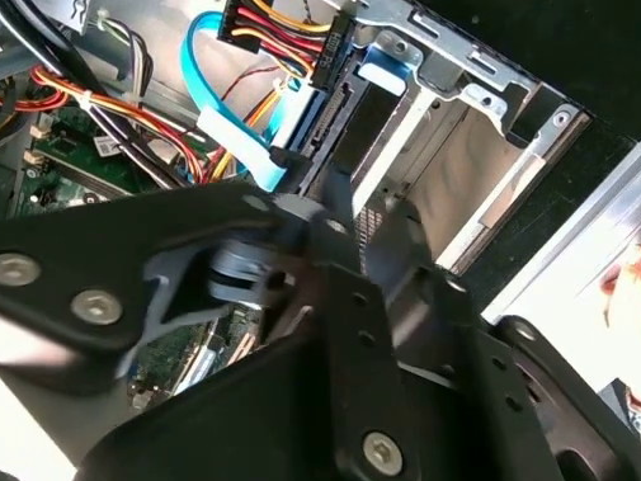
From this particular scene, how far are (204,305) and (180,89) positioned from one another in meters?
0.272

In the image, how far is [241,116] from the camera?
1.135 feet

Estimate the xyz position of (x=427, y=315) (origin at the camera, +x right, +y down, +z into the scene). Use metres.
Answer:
(0.025, 0.017, 0.115)

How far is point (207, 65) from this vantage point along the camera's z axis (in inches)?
13.05

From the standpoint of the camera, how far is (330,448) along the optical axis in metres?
0.063

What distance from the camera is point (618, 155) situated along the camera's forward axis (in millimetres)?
163

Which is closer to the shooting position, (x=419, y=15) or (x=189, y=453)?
(x=189, y=453)

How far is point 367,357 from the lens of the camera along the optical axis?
7.9 cm

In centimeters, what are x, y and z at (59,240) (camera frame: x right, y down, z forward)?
(-4.0, 0.0, 7.8)

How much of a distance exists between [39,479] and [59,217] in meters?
0.039

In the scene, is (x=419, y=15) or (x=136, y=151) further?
(x=136, y=151)

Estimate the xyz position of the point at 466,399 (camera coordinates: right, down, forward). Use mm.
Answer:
(25, 28, 87)

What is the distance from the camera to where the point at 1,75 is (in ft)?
0.875

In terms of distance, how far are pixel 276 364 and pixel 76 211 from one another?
43mm

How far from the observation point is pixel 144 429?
6.2 cm

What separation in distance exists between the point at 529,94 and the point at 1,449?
16.5 centimetres

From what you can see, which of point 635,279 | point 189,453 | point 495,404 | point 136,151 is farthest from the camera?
point 635,279

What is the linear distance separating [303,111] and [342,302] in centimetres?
11.3

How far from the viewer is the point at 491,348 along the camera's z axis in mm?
96

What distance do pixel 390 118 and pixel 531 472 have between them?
0.458ft

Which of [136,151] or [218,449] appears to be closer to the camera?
[218,449]

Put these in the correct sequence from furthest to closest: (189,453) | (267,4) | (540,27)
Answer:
1. (267,4)
2. (540,27)
3. (189,453)

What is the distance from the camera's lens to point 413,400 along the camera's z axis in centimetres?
8.5
